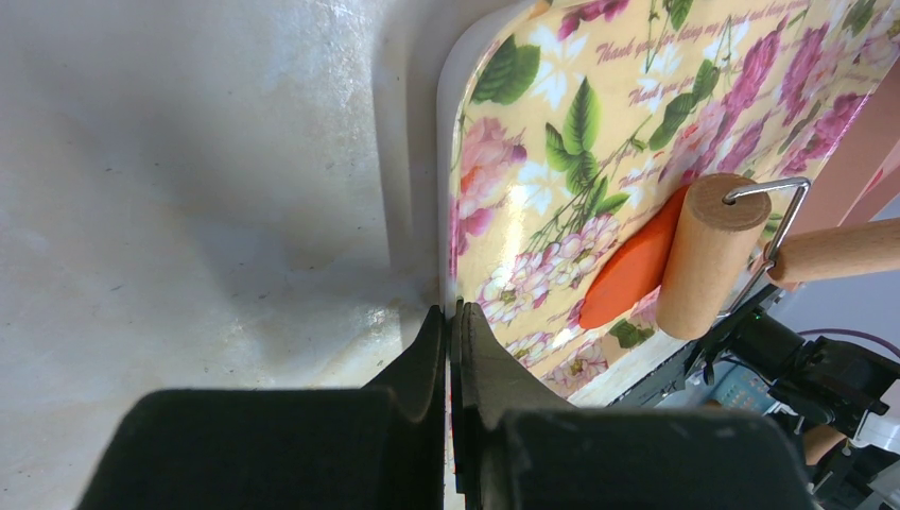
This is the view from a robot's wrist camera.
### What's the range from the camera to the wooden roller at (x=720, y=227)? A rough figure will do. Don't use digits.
seven inches

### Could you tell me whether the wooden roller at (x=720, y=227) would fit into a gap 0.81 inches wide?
no

